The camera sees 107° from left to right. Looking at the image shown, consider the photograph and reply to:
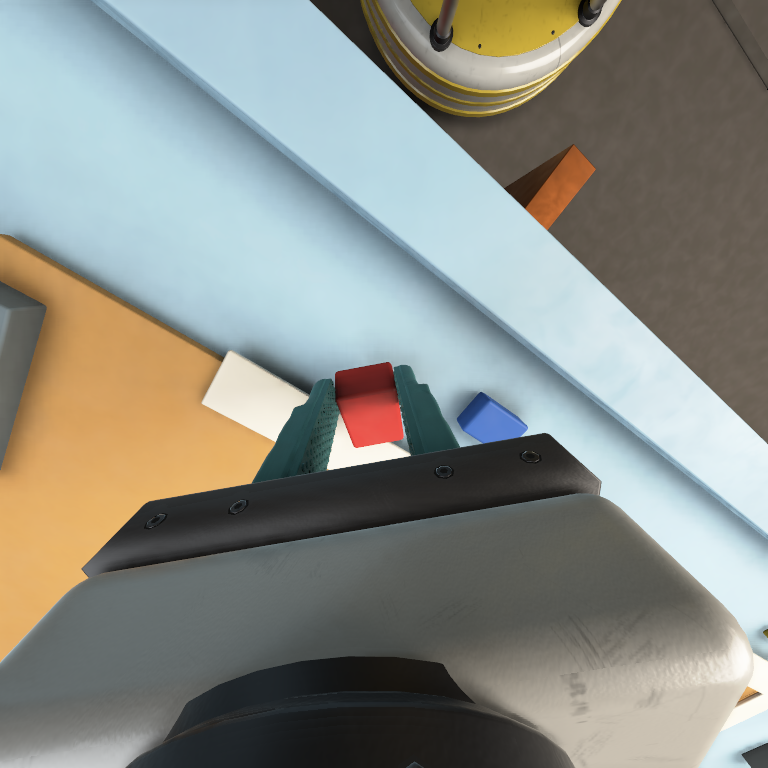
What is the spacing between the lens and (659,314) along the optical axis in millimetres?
1004

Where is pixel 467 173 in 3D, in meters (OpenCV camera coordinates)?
(0.050, -0.126, 0.169)

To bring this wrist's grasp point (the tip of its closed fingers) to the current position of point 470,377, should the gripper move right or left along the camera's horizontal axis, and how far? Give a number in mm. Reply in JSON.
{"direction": "right", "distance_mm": 89}

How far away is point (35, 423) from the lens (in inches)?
9.28

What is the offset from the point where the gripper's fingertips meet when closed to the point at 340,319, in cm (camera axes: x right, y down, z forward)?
(-2.3, -5.5, 4.2)

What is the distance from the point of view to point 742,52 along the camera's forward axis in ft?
2.47

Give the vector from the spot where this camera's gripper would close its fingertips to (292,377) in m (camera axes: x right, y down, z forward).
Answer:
(-0.067, -0.009, 0.058)

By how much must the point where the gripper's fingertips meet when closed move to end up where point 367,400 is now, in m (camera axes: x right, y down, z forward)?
(0.001, 0.007, -0.007)

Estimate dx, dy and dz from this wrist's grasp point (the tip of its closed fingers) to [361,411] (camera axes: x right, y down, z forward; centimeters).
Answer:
(-0.3, 1.5, 0.0)

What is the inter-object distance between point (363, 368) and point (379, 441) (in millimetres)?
60

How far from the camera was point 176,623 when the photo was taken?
0.04 metres

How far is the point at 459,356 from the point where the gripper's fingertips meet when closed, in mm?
100

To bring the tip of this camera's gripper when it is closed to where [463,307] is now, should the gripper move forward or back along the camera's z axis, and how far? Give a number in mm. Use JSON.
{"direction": "forward", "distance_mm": 43}

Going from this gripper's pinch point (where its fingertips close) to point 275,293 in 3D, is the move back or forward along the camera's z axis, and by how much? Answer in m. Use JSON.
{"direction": "forward", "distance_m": 0.032}

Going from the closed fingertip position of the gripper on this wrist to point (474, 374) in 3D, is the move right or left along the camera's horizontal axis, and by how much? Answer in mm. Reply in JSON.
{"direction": "right", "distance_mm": 92}

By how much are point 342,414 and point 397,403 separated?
0.122 ft

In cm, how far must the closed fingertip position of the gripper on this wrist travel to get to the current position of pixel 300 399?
7.4

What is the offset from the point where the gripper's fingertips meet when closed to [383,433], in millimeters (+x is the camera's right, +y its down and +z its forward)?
(11, 33, 21)

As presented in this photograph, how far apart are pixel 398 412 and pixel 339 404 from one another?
41 mm

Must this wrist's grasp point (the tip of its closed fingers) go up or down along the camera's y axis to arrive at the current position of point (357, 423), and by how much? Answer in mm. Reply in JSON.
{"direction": "down", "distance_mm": 24}
